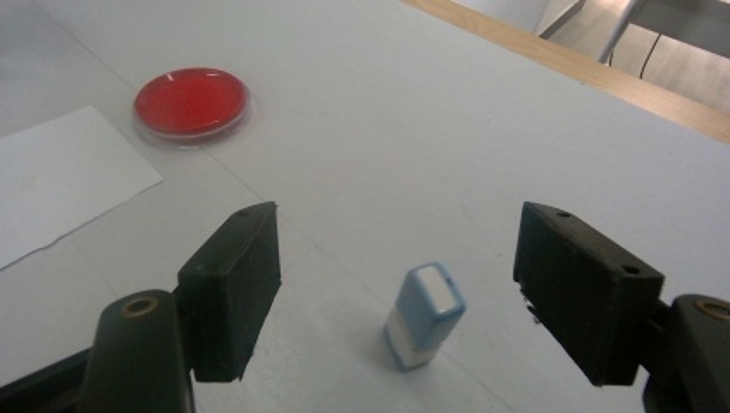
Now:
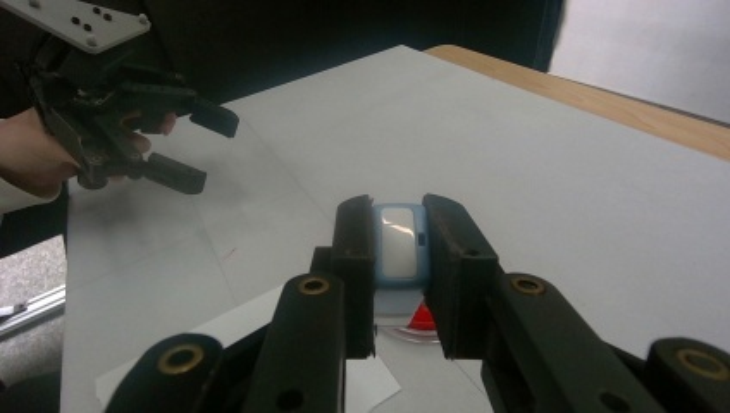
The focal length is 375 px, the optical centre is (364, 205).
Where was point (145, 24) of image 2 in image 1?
out of view
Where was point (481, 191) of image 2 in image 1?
[262, 44]
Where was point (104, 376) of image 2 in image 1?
out of view
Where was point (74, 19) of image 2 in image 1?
out of view
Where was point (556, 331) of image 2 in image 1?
on the gripper
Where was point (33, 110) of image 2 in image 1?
out of view
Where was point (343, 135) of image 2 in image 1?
out of view
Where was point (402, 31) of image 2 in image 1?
out of view
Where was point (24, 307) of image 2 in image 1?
out of view
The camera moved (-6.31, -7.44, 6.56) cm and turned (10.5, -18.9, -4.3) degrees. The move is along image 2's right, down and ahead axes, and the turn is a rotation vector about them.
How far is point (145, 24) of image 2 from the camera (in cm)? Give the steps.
Match in image 1: out of view, so can't triangulate
Estimated depth ≈ 26.6 cm
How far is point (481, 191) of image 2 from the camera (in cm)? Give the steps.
Match in image 1: (262, 44)
Lens distortion: small
With the camera's turn undone = (262, 44) rotated by (-10.5, 18.9, 4.3) degrees = (399, 122)
Parallax in x = 399 − 481 = -82 px
Pixels from centre = 399 − 364 = 35 px
Depth = (focal length × move right − pixels from centre × move ahead) ÷ parallax = (375 × (-6.31) − 35 × 6.56) ÷ (-82) = (-2366.25 − 229.6) ÷ (-82) = -2595.85 ÷ (-82) = 31.7 cm
